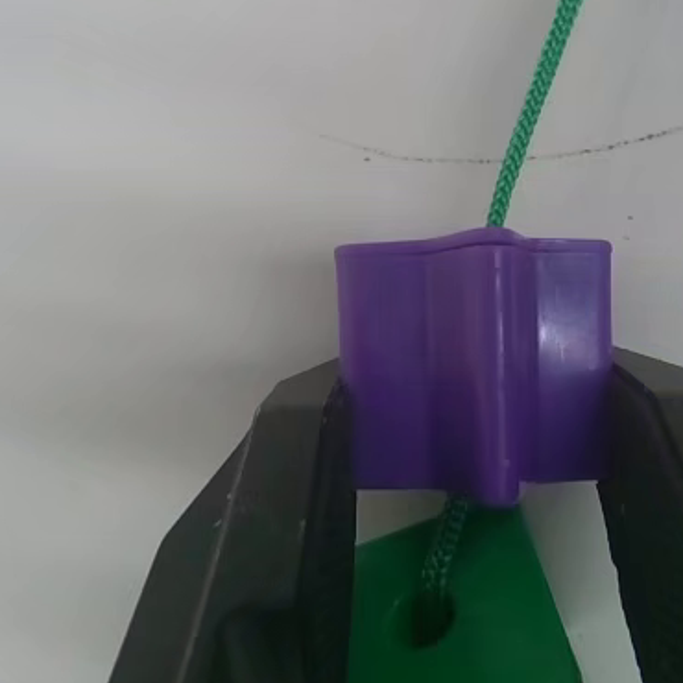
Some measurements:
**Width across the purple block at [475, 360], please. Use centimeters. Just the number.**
3.2

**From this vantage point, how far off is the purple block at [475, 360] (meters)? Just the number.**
0.081

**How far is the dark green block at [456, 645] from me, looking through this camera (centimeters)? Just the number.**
8.7

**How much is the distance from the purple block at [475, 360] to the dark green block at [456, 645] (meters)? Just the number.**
0.035

